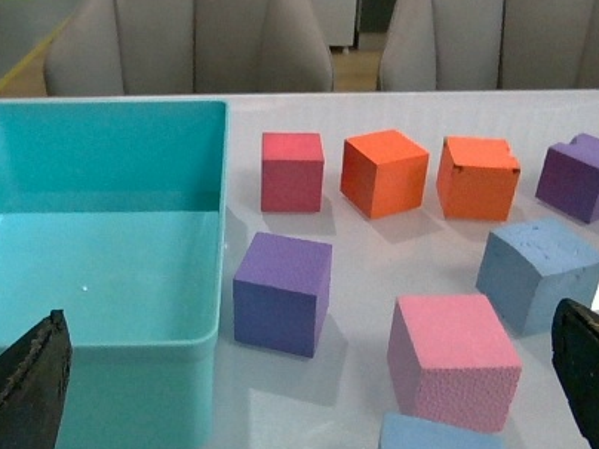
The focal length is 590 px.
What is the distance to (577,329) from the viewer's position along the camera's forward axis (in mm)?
98

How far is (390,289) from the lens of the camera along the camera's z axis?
50.4 cm

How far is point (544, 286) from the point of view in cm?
43.2

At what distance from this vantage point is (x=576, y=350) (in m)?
0.10

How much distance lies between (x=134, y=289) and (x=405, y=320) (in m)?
0.23

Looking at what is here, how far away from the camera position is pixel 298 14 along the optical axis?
3.148 ft

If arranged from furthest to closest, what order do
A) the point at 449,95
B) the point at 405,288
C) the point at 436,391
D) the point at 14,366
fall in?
the point at 449,95 > the point at 405,288 > the point at 436,391 > the point at 14,366

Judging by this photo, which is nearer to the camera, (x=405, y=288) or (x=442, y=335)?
(x=442, y=335)

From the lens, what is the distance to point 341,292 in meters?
0.50

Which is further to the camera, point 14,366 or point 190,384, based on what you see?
point 190,384

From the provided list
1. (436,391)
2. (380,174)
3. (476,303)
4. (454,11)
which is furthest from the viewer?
(454,11)

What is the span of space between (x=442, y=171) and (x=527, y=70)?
57.7 centimetres

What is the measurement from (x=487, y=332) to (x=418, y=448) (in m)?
0.10

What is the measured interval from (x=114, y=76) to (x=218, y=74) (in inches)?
7.15

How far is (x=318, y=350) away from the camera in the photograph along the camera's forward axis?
0.44 meters

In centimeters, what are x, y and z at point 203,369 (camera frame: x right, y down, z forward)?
(-5.1, 7.7, 31.5)

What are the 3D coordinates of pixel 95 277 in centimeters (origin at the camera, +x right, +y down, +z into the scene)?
(-17.3, 4.5, 49.3)

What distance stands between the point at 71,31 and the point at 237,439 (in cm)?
80.1

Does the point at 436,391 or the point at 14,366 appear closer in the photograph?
the point at 14,366

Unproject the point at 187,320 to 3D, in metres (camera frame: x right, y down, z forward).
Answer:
(-0.087, 0.074, 0.456)

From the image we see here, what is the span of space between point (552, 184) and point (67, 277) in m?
0.47

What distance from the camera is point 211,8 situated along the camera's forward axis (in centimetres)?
100.3

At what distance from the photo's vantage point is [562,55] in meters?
1.05
